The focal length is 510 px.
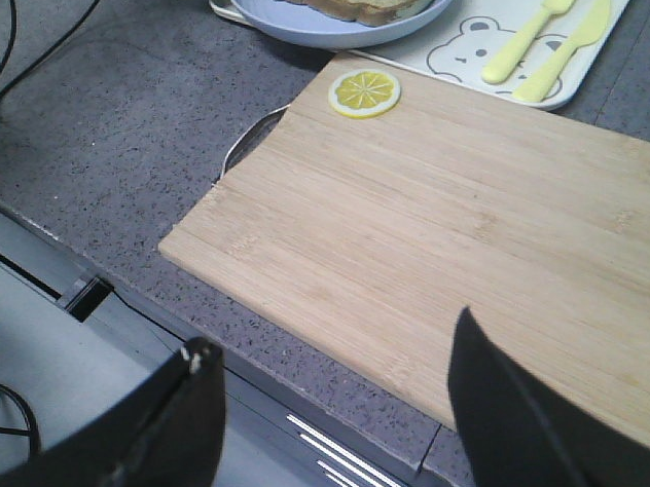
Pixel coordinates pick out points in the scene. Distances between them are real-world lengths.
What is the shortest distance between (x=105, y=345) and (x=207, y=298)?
106.6cm

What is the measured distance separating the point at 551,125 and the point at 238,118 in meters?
0.25

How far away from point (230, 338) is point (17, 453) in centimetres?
112.0

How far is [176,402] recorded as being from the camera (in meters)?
0.09

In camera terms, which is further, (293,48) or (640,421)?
(293,48)

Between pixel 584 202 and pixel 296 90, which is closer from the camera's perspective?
pixel 584 202

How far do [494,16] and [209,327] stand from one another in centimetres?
38.0

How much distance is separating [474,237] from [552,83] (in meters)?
0.17

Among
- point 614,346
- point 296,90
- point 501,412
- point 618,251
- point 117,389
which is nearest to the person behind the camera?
point 501,412

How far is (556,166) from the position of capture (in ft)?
1.14

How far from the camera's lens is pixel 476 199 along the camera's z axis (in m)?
0.34

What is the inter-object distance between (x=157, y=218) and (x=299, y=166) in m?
0.12

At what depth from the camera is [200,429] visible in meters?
0.10

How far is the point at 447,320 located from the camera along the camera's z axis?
296mm

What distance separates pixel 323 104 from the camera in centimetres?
41.2

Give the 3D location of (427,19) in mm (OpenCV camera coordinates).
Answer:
(89, -196, 442)

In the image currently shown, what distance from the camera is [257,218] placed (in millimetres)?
354

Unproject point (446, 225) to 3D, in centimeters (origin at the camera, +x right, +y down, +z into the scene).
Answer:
(8.0, -1.2, 33.3)

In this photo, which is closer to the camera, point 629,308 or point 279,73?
point 629,308

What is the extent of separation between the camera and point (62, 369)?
4.121ft

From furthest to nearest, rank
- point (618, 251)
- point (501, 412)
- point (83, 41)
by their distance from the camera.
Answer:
point (83, 41), point (618, 251), point (501, 412)

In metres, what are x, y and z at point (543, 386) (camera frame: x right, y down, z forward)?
(0.037, 0.024, 0.087)

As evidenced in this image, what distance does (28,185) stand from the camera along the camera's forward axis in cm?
42.0
